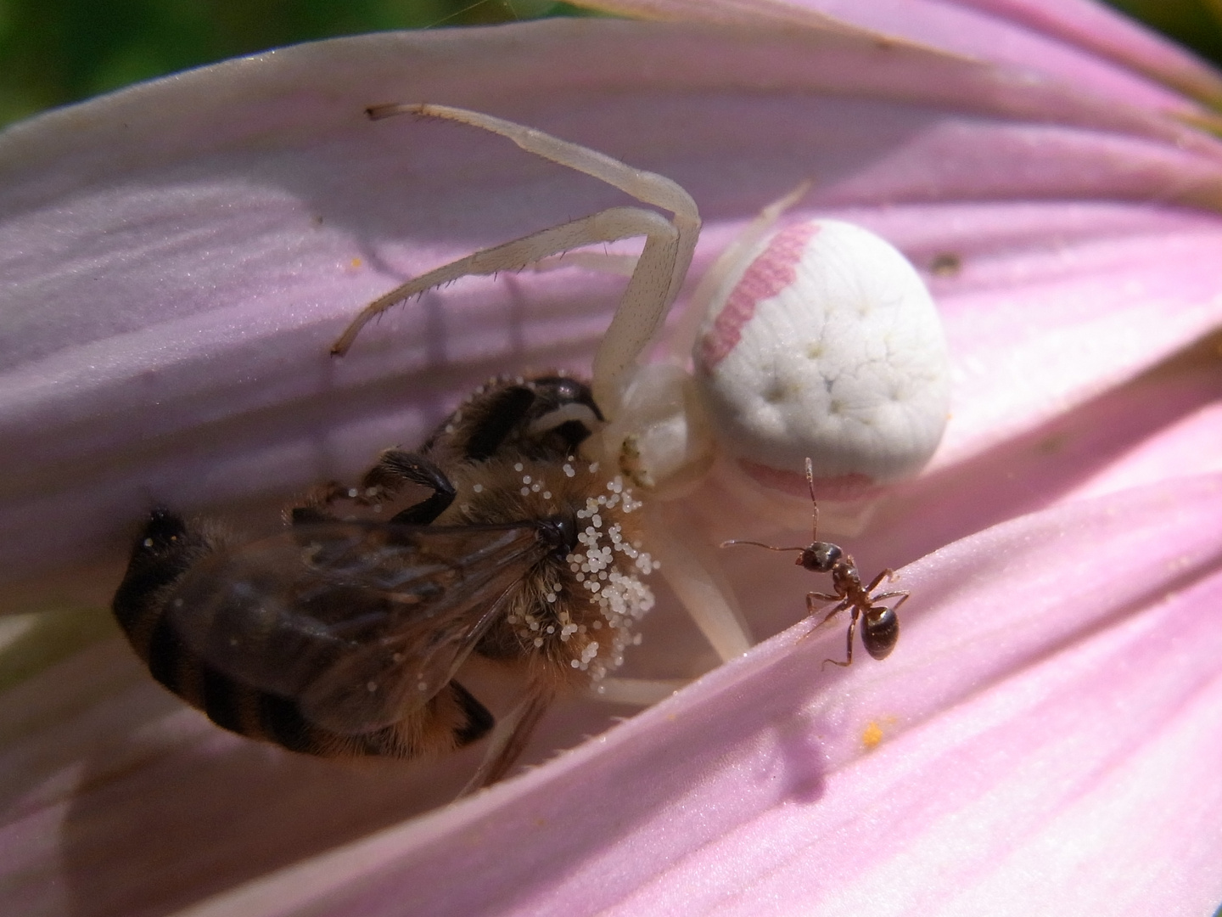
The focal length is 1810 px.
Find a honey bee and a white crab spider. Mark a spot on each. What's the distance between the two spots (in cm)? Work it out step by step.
Honey bee: at (407, 588), depth ~ 3.8 cm
White crab spider: at (727, 349), depth ~ 4.6 cm
Offset across the image ~ 0.9 cm
Depth offset = 4.6 - 3.8 = 0.8 cm
Distance = sqrt(offset across the image**2 + depth offset**2) = sqrt(0.9**2 + 0.8**2) = 1.2 cm
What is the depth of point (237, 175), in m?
0.044
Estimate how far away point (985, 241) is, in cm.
5.3
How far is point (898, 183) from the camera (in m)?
0.052
